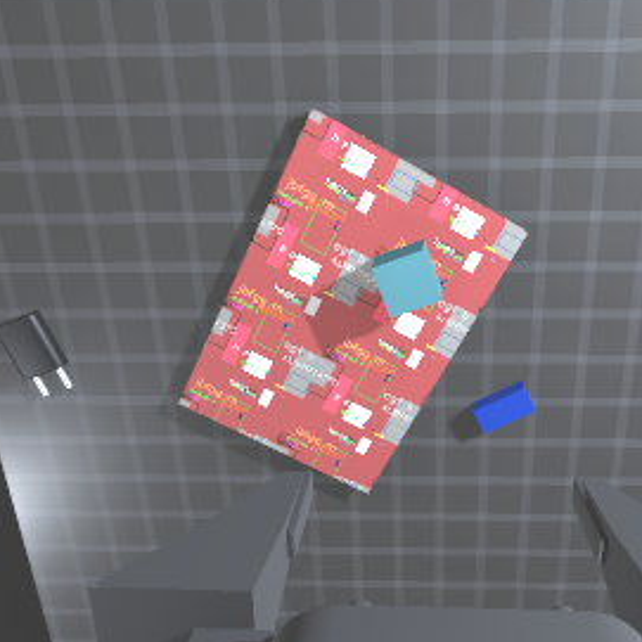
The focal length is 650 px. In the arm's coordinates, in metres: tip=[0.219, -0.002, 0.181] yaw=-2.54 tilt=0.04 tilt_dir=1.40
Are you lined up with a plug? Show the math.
Plug: pixel (31, 349)
Spot straight below the gripper: (438, 263)
Gap right in the image ≈ -0.272 m
Gap up in the image ≈ -0.069 m
Image right, in the arm's axes = (cos(yaw), sin(yaw)) = (cos(-2.54), sin(-2.54)) = (-0.824, -0.566)
Image up, in the arm's axes = (-sin(yaw), cos(yaw)) = (0.566, -0.824)
Move = gap right × image right + gap up × image up = -0.272 × (-0.824, -0.566) + (-0.069) × (0.566, -0.824) = (0.185, 0.211) m
Target = tip + move = (0.219, -0.002) + (0.185, 0.211) = (0.404, 0.209) m
Length of the move = √(0.185² + 0.211²) = 0.281 m
Lined up (within 0.02 m)? 0.281 ≥ 0.02, so no
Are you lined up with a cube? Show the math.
Cube: pixel (406, 278)
Spot straight below the gripper: (438, 263)
Gap right in the image ≈ -0.019 m
Gap up in the image ≈ -0.001 m
Image right, in the arm's axes = (cos(yaw), sin(yaw)) = (cos(-2.54), sin(-2.54)) = (-0.824, -0.566)
Image up, in the arm's axes = (-sin(yaw), cos(yaw)) = (0.566, -0.824)
Move = gap right × image right + gap up × image up = -0.019 × (-0.824, -0.566) + (-0.001) × (0.566, -0.824) = (0.015, 0.012) m
Target = tip + move = (0.219, -0.002) + (0.015, 0.012) = (0.234, 0.010) m
Length of the move = √(0.015² + 0.012²) = 0.019 m
Lined up (within 0.02 m)? 0.019 < 0.02, so yes
